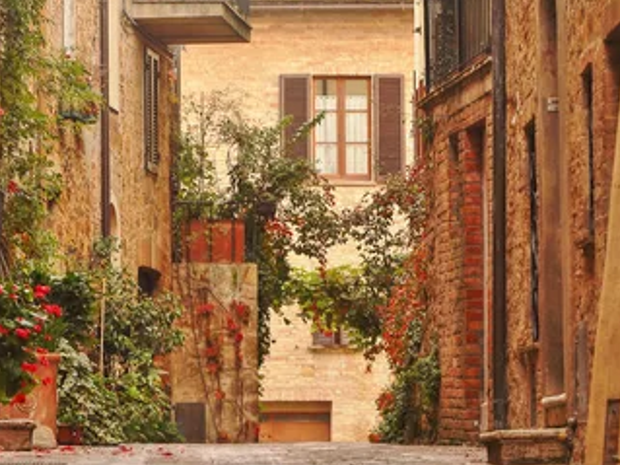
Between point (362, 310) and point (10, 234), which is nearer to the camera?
point (10, 234)

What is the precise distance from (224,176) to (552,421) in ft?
61.3

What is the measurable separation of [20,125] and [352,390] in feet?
51.3

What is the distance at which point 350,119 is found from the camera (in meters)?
34.7

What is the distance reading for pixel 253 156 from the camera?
2887 centimetres

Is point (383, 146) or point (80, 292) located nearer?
point (80, 292)

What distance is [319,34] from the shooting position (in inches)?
1369

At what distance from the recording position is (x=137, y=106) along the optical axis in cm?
2667

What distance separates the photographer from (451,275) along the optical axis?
64.5 feet

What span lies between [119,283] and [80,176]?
1.42m

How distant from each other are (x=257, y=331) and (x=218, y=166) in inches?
251

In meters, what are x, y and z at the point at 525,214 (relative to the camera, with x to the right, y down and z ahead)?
(1.59, -0.13, 16.05)

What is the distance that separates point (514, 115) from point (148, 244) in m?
10.7

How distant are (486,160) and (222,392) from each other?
9183 millimetres

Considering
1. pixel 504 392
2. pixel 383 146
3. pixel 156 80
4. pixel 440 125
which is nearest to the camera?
pixel 504 392

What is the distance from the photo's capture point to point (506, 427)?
16837mm

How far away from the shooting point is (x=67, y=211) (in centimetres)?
2148

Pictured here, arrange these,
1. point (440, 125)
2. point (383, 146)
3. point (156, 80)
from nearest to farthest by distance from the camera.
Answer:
1. point (440, 125)
2. point (156, 80)
3. point (383, 146)

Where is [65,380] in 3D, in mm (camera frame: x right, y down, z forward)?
(-2211, 1334, 19616)

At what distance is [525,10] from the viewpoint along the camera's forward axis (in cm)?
1607

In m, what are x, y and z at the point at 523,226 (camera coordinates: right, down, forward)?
(1.58, -0.04, 16.13)

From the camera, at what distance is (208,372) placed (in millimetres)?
27323
